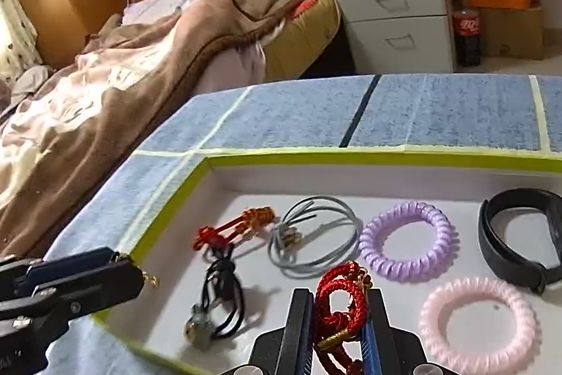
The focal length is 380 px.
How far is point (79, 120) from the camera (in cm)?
77.6
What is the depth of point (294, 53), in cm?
107.8
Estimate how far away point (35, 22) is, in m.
1.750
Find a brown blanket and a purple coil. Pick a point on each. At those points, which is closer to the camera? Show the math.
Brown blanket: pixel (19, 189), depth ≈ 52.9 cm
Purple coil: pixel (426, 266), depth ≈ 19.1 cm
Comparison: 19.1 < 52.9
Answer: purple coil
